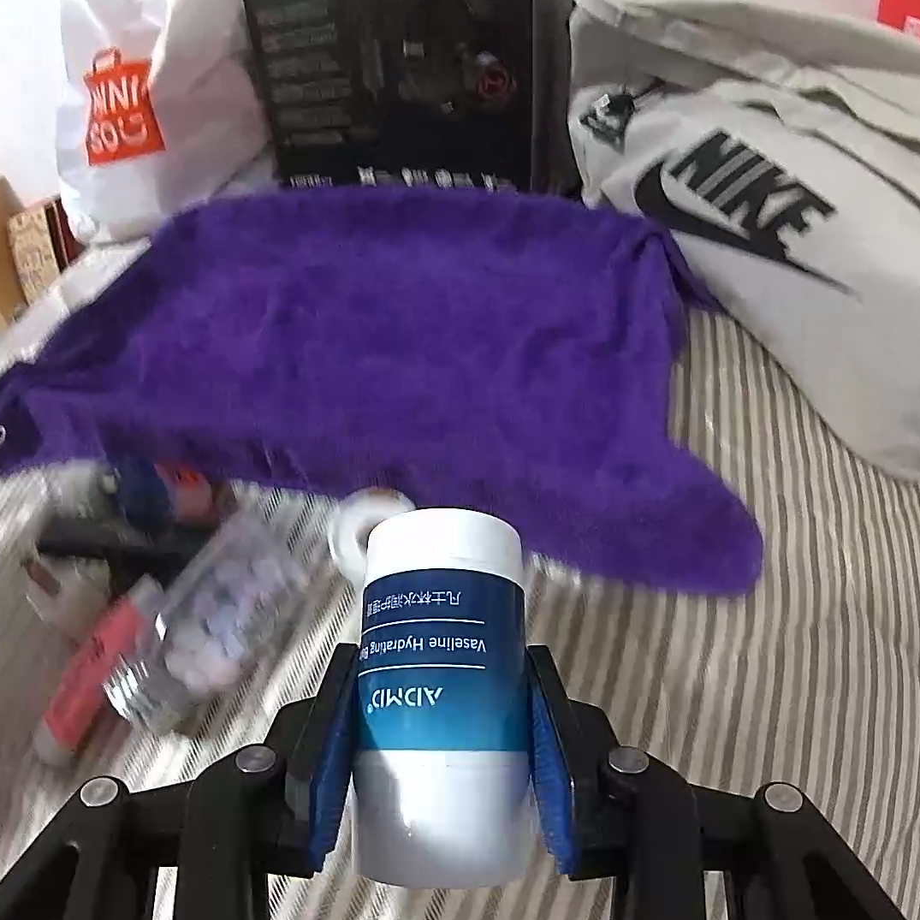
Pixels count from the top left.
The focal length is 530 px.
In the wrist camera's frame, what's the left/right, up/down and forward/back translation from the white bag @ (157, 119) to the white tape roll @ (367, 509)? Measure in mm. Use signs: + is right and up and forward. 185, -293, -89
With the camera as the reference point, is the white tape roll closer or farther than the bottle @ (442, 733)? farther
In the camera view, which way is the purple towel @ (481, 351) from the white bag @ (157, 119): left or right? right
With the gripper camera view in mind, would the bottle be wider than 50 millimeters? Nope
With respect to the picture, does the purple towel @ (481, 351) head down or up to reach the white bag @ (157, 119)? up
